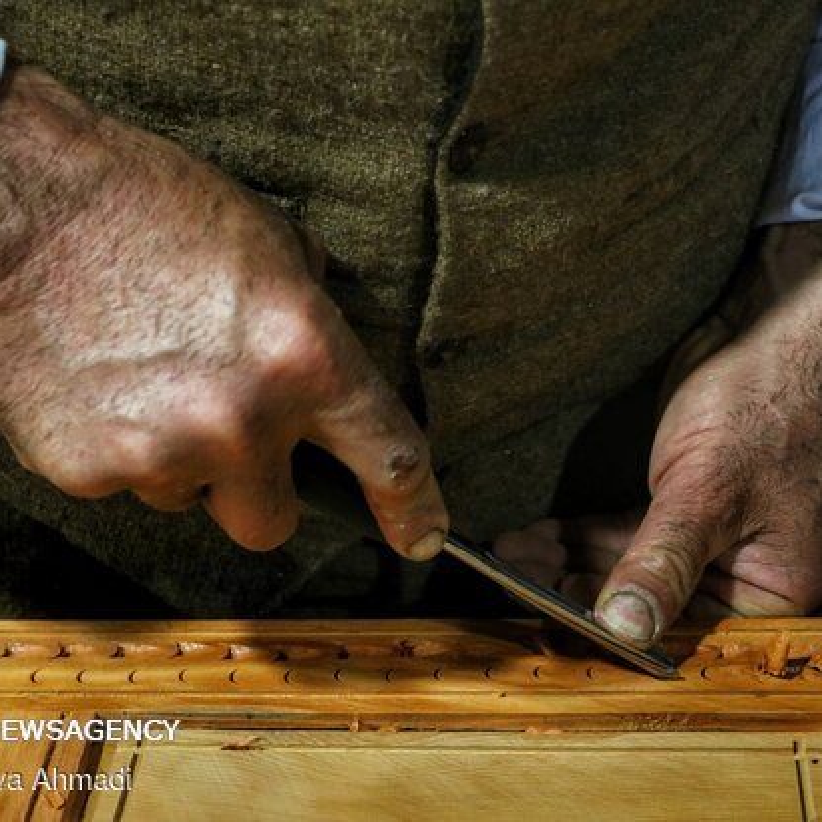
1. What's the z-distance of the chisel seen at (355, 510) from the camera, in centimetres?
Approximately 71.9 centimetres.
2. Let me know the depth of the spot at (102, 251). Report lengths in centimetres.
Approximately 66.9 centimetres.
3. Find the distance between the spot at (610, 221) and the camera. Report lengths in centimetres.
Approximately 79.2 centimetres.
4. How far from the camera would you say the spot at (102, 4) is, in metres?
Approximately 0.709 metres.
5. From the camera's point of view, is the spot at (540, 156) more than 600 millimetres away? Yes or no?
Yes.
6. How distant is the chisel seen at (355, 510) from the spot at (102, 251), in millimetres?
Approximately 131 millimetres.
